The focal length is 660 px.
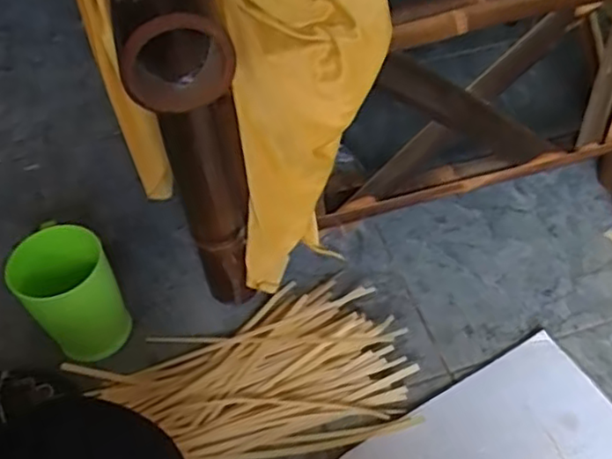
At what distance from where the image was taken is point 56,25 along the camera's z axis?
1.138m

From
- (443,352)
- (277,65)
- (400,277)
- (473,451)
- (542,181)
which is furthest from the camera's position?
(542,181)

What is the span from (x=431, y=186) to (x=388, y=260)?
0.113m

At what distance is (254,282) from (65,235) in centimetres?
19.6

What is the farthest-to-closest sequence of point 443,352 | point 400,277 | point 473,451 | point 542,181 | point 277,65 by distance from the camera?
1. point 542,181
2. point 400,277
3. point 443,352
4. point 473,451
5. point 277,65

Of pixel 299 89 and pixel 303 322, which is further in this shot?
pixel 303 322

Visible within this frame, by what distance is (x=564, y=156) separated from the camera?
0.719m

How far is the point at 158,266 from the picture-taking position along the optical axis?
2.665 feet

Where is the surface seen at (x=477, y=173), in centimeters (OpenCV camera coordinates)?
(18.8, -6.2, 71.5)

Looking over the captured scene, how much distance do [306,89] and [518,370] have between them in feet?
1.169

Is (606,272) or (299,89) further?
(606,272)

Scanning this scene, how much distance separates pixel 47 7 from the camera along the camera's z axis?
1.171m

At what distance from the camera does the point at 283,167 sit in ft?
1.933

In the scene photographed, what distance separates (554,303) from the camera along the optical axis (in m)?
0.721

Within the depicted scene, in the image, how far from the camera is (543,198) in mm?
821

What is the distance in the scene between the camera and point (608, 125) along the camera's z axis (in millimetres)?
714

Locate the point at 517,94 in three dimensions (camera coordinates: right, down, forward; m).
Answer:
(0.311, -0.198, 0.958)

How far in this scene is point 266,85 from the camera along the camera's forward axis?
537 millimetres

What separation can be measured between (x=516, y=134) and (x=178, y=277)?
0.418 meters

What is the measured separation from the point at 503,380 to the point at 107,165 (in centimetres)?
57.2

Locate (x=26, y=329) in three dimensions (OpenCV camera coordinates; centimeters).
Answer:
(-31.0, 11.1, 75.2)

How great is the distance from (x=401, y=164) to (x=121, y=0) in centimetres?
31.3

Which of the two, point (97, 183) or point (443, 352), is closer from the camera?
point (443, 352)
